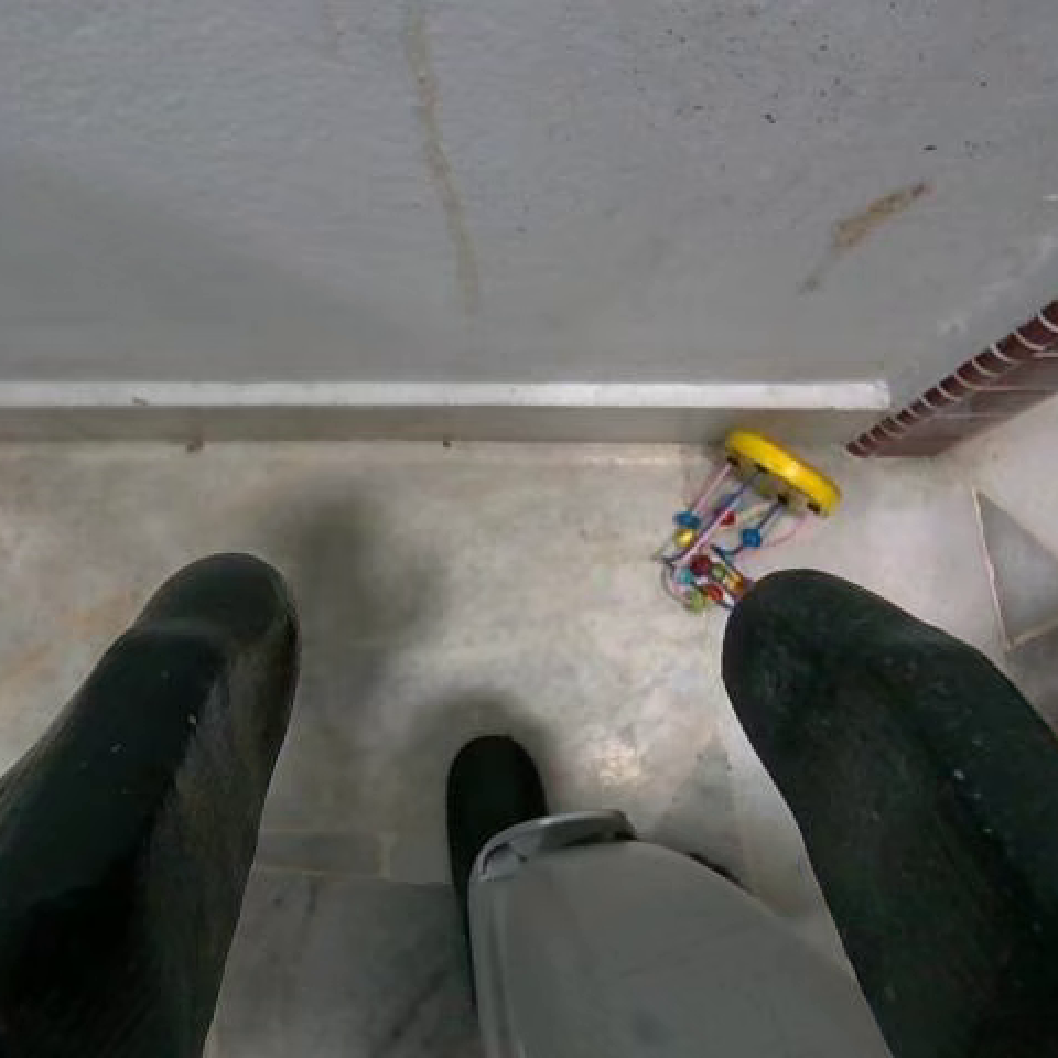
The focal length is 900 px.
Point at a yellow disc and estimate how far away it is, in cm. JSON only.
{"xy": [799, 483], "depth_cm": 58.4}
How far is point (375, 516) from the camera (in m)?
0.687
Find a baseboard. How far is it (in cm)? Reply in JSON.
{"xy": [812, 413], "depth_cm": 60.2}
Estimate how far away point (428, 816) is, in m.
0.643
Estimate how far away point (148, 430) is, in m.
0.685
